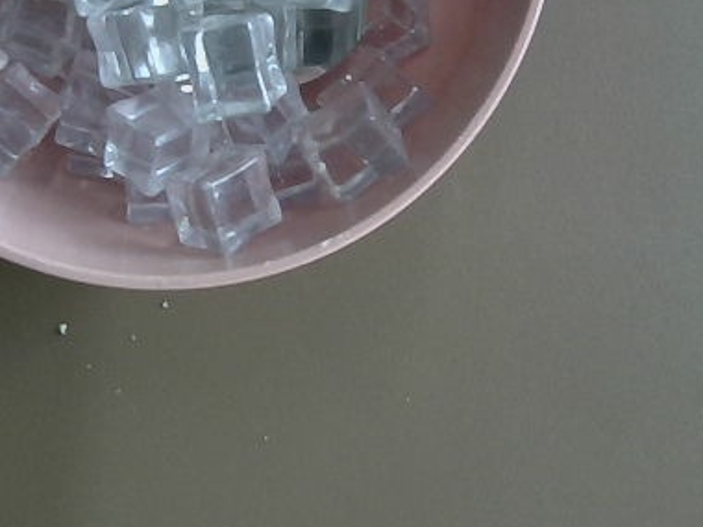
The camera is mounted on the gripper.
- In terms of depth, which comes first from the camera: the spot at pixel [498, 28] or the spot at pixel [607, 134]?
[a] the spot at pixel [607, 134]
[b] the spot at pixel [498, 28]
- [b]
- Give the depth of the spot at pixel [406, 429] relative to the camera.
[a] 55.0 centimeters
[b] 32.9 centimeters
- [b]
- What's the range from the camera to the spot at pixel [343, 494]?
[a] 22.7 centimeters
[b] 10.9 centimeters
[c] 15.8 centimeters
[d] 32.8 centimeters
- [d]
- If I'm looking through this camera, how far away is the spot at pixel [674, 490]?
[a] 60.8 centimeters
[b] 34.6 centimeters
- [b]
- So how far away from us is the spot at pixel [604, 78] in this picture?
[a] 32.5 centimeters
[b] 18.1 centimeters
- [a]
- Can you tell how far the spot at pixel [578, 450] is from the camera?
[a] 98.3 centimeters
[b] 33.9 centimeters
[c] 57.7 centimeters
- [b]
